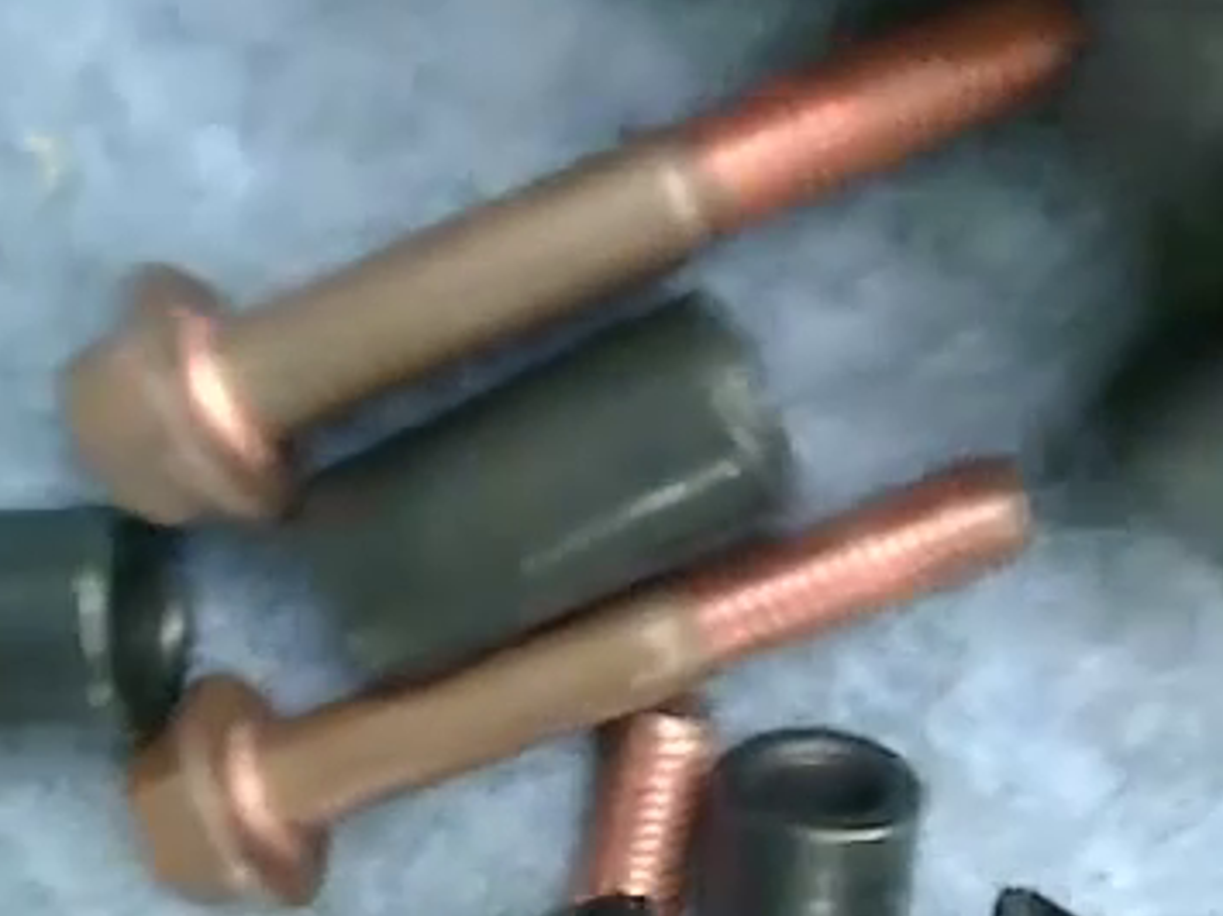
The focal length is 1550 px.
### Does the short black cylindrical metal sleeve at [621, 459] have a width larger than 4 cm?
No.

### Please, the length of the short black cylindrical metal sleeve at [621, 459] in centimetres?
3.6

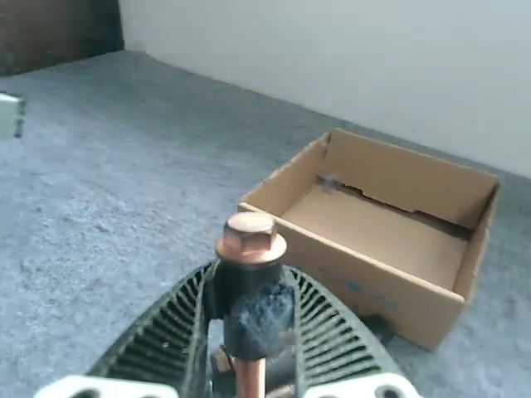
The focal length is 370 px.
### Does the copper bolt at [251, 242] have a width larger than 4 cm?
No.

